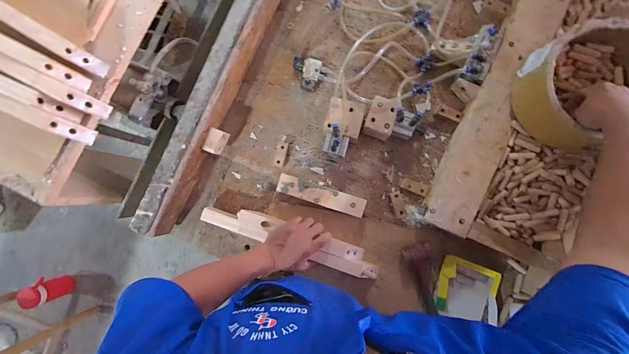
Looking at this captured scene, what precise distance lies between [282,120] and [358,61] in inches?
9.43

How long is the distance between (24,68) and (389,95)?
2.411 feet

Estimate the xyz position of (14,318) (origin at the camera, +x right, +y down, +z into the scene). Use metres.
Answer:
(-1.469, 0.694, 1.386)

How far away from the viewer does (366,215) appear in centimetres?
69.3

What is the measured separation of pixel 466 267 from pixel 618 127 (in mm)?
388

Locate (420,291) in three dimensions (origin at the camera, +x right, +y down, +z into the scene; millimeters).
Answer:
(247, 267, 658)

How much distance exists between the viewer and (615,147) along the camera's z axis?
1.332 ft

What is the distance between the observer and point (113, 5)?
1.877 feet

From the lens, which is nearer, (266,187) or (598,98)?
(598,98)

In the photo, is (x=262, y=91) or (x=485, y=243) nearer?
(x=485, y=243)

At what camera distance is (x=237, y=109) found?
73.2 centimetres

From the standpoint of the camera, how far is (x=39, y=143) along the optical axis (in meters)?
0.55

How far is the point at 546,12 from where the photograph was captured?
2.083 feet

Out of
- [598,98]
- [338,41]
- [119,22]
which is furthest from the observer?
[338,41]

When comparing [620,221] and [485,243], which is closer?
[620,221]

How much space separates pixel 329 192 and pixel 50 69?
581 millimetres

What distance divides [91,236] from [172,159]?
1375 millimetres

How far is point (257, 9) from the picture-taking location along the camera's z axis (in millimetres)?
651

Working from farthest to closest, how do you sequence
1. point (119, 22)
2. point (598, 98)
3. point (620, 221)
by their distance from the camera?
point (119, 22) > point (598, 98) > point (620, 221)

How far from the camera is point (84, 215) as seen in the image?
5.228 feet

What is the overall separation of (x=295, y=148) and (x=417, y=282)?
429 millimetres

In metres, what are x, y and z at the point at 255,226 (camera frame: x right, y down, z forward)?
(-0.135, 0.113, 0.645)

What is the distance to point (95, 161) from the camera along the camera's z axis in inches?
33.73
